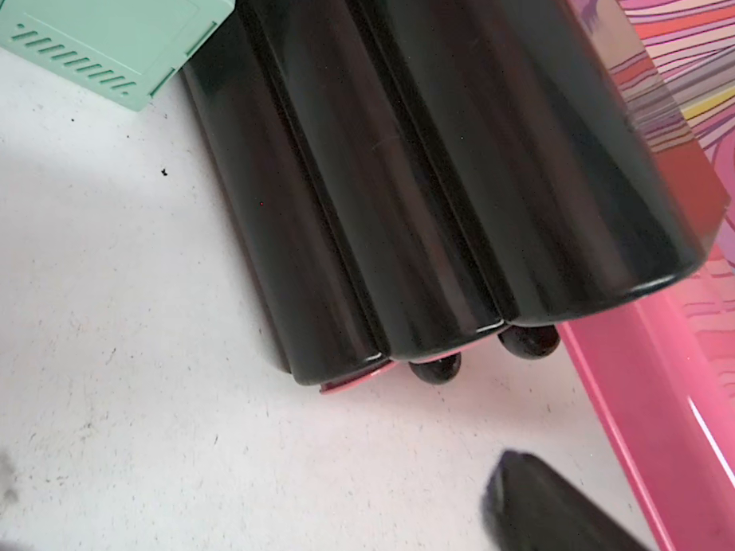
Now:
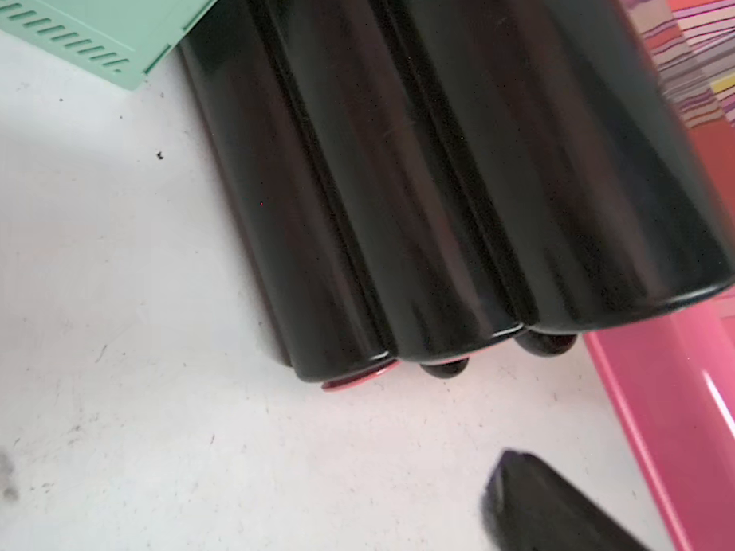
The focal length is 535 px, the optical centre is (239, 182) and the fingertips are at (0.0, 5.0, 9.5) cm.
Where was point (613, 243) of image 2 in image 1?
[580, 241]
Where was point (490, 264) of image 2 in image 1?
[473, 266]
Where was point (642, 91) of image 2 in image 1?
[604, 104]
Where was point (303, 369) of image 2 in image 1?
[301, 372]
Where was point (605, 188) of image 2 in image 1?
[572, 193]
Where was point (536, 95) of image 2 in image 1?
[509, 110]
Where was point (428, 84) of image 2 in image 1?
[413, 103]
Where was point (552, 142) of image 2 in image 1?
[524, 151]
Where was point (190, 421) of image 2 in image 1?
[194, 422]
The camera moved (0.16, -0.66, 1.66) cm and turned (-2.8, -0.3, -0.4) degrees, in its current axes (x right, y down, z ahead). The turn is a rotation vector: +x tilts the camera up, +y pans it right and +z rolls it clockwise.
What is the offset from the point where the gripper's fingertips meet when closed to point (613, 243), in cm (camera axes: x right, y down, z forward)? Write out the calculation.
Same point in image 1: (580, 241)
Lens distortion: small
With the camera's turn undone = (580, 241) rotated by (2.8, 0.3, 0.4) degrees = (582, 217)
Parallax in x = 582 - 613 = -31 px
Pixels from centre = 582 - 239 = 343 px
Depth = (focal length · move right - pixels from centre · move ahead) / parallax = (535 · 0.16 - 343 · 1.66) / (-31) = (85.6 - 569.38) / (-31) = -483.78 / (-31) = 15.6 cm
Right of the camera = (x - centre x) · depth / focal length = (613 - 239) · 15.6 / 535 = 10.9 cm
Down from the camera = (y - centre y) · depth / focal length = (243 - 182) · 15.6 / 535 = 1.8 cm
From the fingertips = (right, down, depth) - fingertips = (10.9, 1.8, 15.6) - (0.0, 5.0, 9.5) = (10.9, -3.2, 6.1) cm
Would closing now pinch that exact spot? no
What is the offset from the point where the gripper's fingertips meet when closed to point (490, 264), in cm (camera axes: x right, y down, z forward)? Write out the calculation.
Same point in image 1: (473, 266)
Lens distortion: small
With the camera's turn undone = (473, 266) rotated by (2.8, 0.3, 0.4) degrees = (474, 241)
Parallax in y = 241 - 264 = -23 px
Pixels from centre = 241 - 182 = 59 px
Depth = (focal length · move down - pixels from centre · move ahead) / parallax = (535 · (-0.66) - 59 · 1.66) / (-23) = (-353.1 - 97.94) / (-23) = -451.04 / (-23) = 19.6 cm
Right of the camera ≈ 9.2 cm
Down from the camera ≈ 2.8 cm
From the fingertips = (right, down, depth) - fingertips = (9.2, 2.8, 19.6) - (0.0, 5.0, 9.5) = (9.2, -2.2, 10.1) cm
Would closing now pinch that exact spot? no
